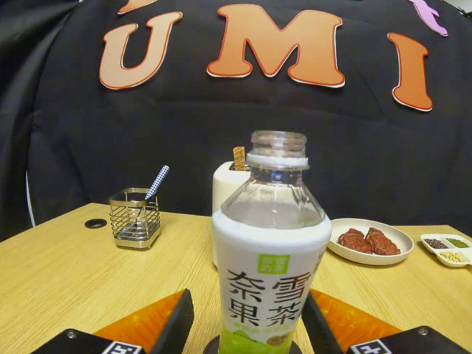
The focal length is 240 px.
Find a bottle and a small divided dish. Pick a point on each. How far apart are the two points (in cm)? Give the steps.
Bottle: pixel (272, 226), depth ~ 8.8 cm
Small divided dish: pixel (447, 251), depth ~ 33.0 cm
Difference across the image ~ 39.9 cm
Depth difference = 33.0 - 8.8 = 24.2 cm
Straight-line distance = sqrt(difference across the image**2 + depth difference**2) = sqrt(39.9**2 + 24.2**2) = 46.7 cm
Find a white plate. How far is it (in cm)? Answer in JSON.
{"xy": [343, 223], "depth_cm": 47.0}
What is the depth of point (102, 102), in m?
0.550
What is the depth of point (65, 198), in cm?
64.6
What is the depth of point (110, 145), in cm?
58.5
